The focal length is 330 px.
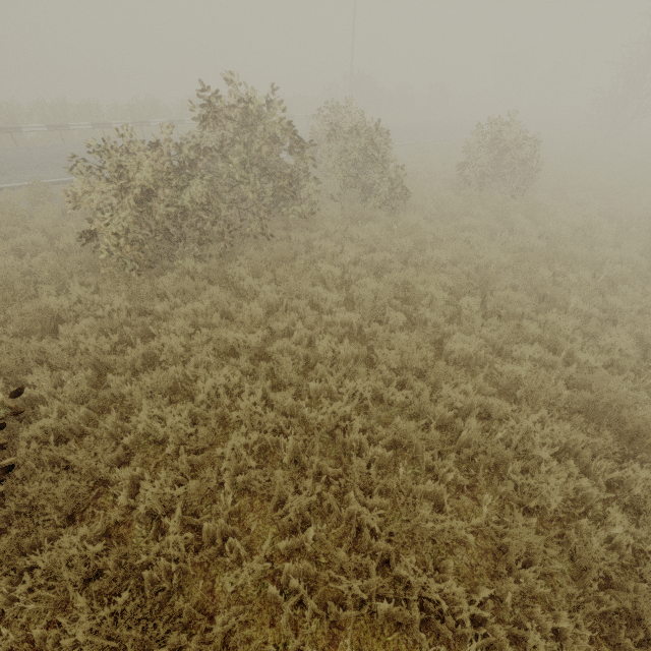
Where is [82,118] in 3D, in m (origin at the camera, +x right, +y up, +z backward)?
(-15.99, 13.64, -21.45)

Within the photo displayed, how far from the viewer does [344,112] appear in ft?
42.3

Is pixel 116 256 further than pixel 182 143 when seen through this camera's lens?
No

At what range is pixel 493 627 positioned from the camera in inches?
117

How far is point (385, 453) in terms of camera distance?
4234mm

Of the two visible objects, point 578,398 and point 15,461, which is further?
point 578,398

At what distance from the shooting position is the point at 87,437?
14.5ft

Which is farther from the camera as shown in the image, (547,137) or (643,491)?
(547,137)

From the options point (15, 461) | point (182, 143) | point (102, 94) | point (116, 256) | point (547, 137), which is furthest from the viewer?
point (102, 94)

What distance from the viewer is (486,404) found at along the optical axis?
500 cm

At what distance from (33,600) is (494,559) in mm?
4715

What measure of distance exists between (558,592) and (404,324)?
14.8 feet

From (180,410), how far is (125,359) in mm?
1941

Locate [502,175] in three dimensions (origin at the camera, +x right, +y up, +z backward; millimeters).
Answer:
(6966, 5888, -12773)

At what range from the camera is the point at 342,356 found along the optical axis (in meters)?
5.64

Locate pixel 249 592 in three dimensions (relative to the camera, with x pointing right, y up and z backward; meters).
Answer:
(-0.77, -2.71, -3.30)

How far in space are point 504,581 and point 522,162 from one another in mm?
15001

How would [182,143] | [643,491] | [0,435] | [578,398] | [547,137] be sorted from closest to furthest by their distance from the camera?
[643,491]
[0,435]
[578,398]
[182,143]
[547,137]

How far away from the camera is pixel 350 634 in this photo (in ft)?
9.74

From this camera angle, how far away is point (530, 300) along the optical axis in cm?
712
